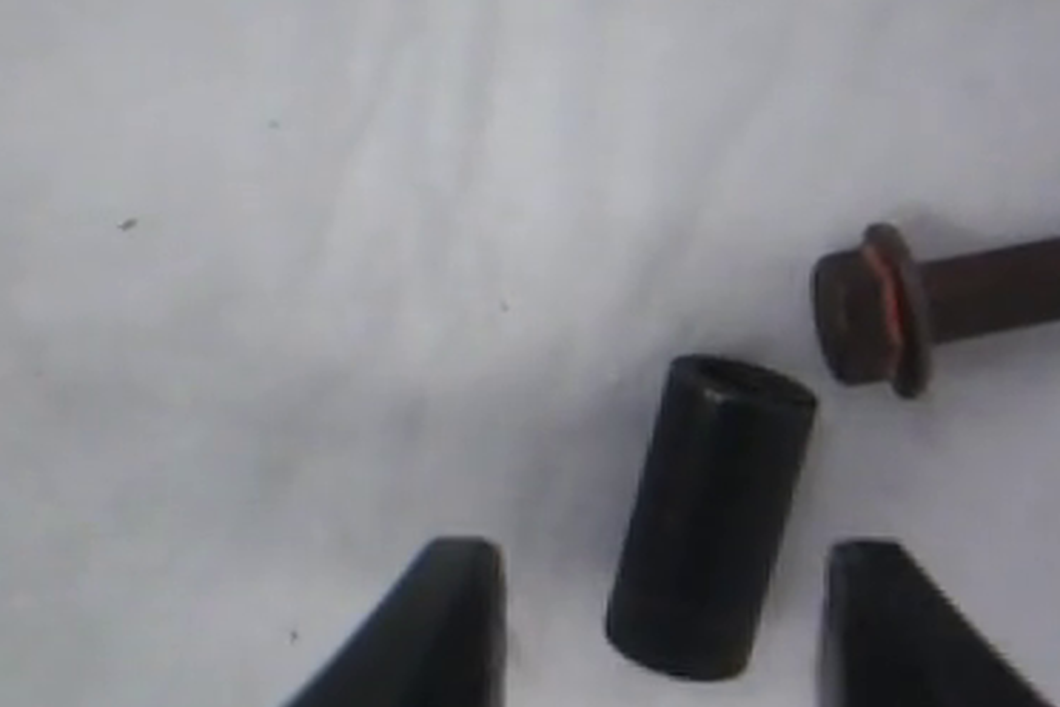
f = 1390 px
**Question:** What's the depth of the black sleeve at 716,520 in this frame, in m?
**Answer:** about 0.161 m

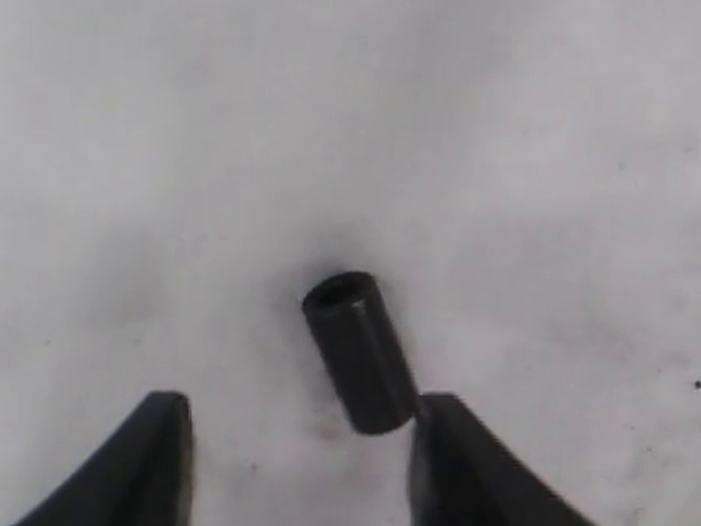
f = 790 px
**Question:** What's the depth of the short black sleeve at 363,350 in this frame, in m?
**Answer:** about 0.164 m

